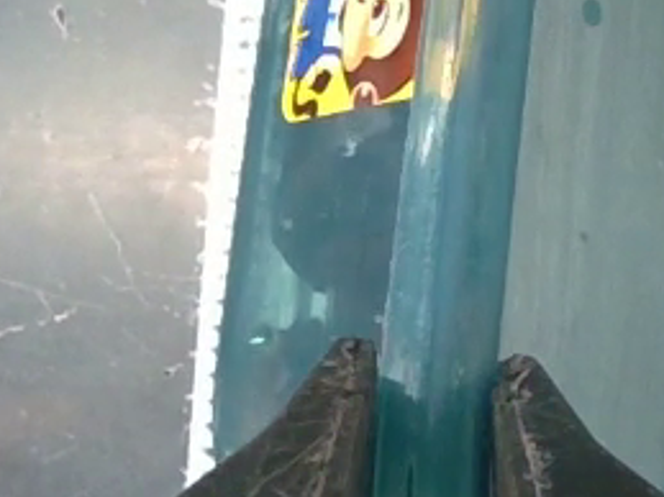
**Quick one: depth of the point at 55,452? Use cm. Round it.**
About 53 centimetres from the camera.

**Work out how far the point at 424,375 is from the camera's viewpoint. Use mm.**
I'd say 131 millimetres.

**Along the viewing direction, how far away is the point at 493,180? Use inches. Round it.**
About 5 inches from the camera.

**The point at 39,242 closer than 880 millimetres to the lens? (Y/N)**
Y

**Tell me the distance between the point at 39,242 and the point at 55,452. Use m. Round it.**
About 0.10 metres apart.

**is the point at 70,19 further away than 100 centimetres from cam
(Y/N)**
N

